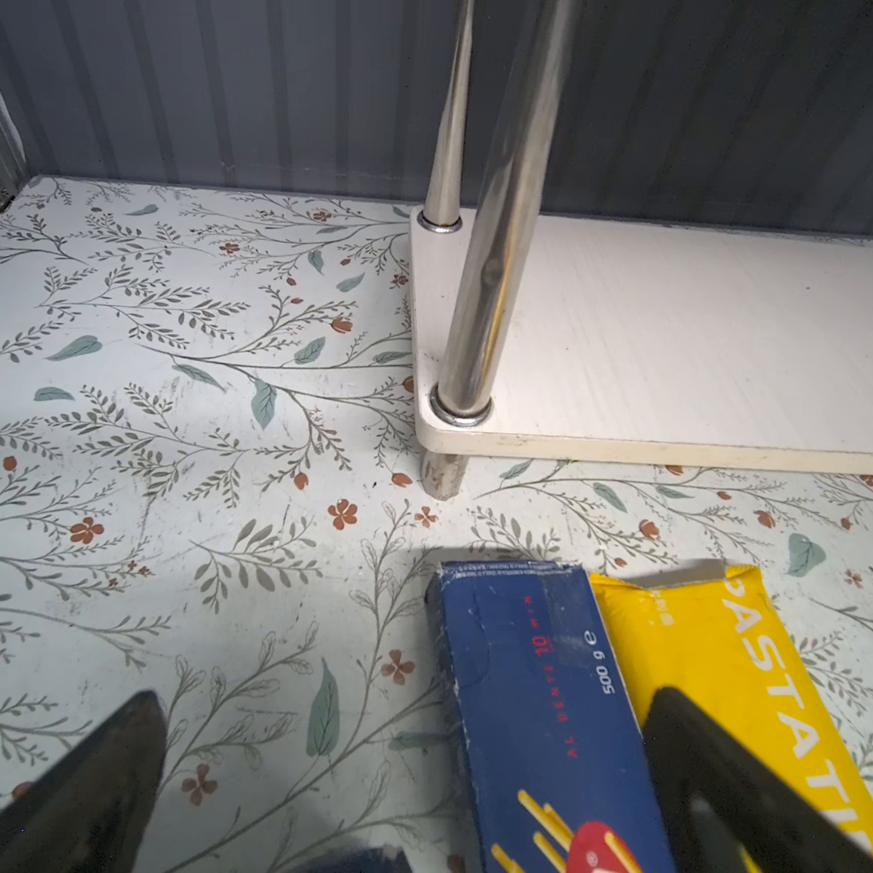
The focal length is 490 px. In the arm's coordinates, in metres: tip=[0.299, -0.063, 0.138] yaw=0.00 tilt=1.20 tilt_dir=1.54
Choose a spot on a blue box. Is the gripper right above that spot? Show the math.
Blue box: pixel (529, 681)
Spot straight below the gripper: (373, 814)
Error right in the picture ~ 0.057 m
Error up in the picture ~ 0.035 m
Picture right, in the arm's axes = (cos(yaw), sin(yaw)) = (cos(0.00), sin(0.00)) = (1.000, 0.000)
Picture up, in the arm's axes = (-sin(yaw), cos(yaw)) = (0.000, 1.000)
Move = error right * picture right + error up * picture up = 0.057 * (1.000, 0.000) + 0.035 * (0.000, 1.000) = (0.057, 0.035) m
New position = tip + move = (0.299, -0.063) + (0.057, 0.035) = (0.356, -0.028) m
Distance to move = sqrt(0.057**2 + 0.035**2) = 0.067 m
Lined up (within 0.02 m)? 0.067 >= 0.02, so no
